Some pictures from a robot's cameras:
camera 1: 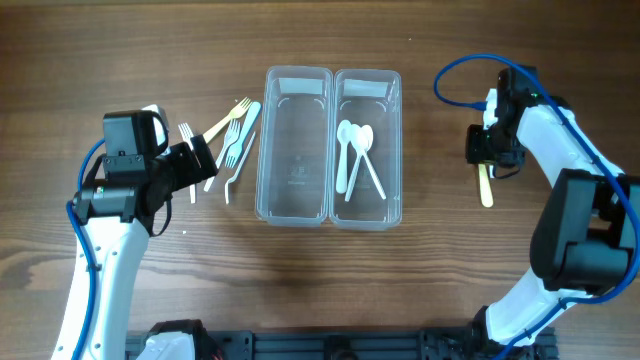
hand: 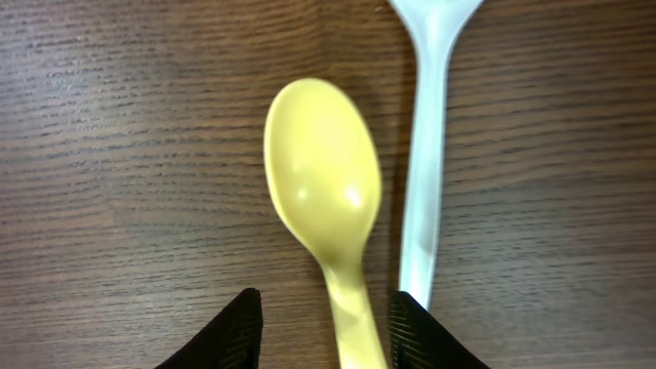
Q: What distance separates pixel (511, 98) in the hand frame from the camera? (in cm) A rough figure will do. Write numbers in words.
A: ten centimetres
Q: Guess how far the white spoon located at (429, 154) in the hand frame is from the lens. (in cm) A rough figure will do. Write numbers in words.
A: ten centimetres
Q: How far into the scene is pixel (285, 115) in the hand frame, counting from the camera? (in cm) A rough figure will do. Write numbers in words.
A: ten centimetres
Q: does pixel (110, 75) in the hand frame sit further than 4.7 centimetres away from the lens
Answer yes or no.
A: yes
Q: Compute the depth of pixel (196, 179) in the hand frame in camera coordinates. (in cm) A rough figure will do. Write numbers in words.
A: eleven centimetres
